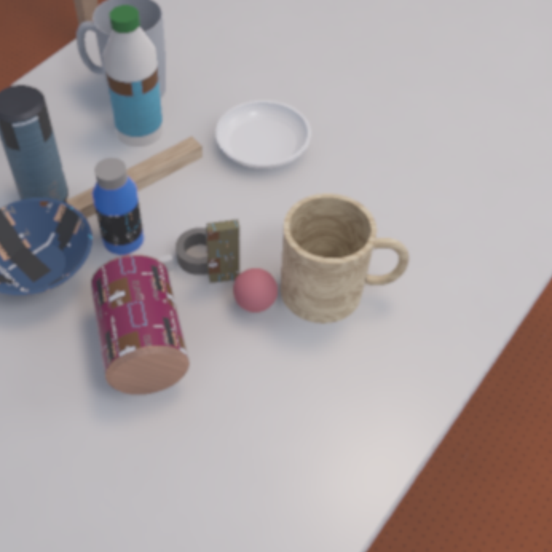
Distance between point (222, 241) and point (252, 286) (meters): 0.050
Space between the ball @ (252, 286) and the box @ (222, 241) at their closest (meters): 0.011
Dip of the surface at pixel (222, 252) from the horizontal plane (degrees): 90
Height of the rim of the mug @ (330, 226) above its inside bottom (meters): 0.088
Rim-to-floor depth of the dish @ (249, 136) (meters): 0.015
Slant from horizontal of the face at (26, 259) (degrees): 0
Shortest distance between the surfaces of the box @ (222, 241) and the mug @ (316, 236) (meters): 0.039
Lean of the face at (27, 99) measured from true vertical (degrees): 89
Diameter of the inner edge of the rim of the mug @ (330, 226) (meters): 0.073
